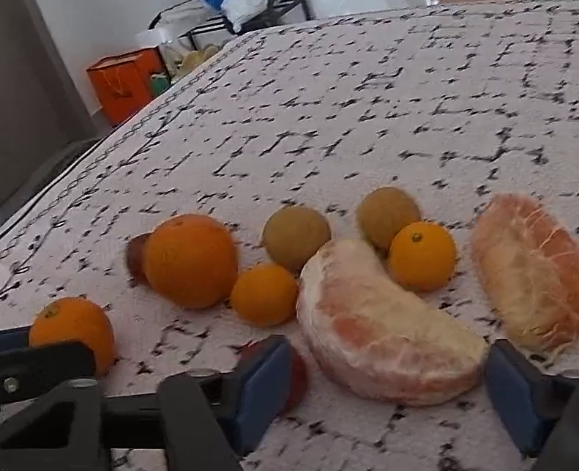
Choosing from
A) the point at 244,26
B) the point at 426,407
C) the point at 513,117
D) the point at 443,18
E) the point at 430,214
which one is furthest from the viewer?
the point at 244,26

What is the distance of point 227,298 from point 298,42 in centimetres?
30.6

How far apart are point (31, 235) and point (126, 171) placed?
0.081 metres

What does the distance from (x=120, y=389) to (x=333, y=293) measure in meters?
0.105

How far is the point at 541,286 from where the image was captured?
0.527ft

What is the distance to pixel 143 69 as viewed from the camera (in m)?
2.270

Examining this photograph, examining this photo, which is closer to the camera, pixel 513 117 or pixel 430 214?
pixel 430 214

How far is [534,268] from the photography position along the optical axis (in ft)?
0.543

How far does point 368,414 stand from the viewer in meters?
0.165

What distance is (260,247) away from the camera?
25.0cm

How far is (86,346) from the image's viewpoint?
204 mm

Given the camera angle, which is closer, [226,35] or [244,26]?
[244,26]

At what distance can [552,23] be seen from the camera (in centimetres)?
33.9

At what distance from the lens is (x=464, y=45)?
13.69 inches

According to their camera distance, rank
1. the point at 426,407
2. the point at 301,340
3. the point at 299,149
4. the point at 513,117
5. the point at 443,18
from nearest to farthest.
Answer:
the point at 426,407 < the point at 301,340 < the point at 513,117 < the point at 299,149 < the point at 443,18

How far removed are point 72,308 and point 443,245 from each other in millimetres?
150

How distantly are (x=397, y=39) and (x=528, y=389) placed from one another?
355mm

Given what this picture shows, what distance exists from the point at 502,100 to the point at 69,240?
265mm

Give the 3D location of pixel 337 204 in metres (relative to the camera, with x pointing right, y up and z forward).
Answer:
(0.022, 0.014, 0.249)

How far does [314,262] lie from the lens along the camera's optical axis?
0.182 m

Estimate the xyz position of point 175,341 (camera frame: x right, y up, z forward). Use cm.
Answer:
(-4.9, -4.4, 22.3)

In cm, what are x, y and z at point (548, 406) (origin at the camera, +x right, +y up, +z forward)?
(4.4, -3.0, 8.4)

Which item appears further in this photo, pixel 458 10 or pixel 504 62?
pixel 458 10
